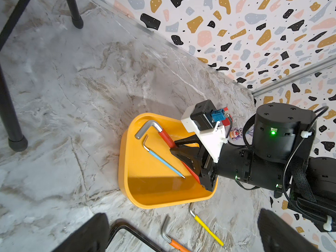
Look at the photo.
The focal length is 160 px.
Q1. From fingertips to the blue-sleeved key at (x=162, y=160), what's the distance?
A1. Around 27.6 cm

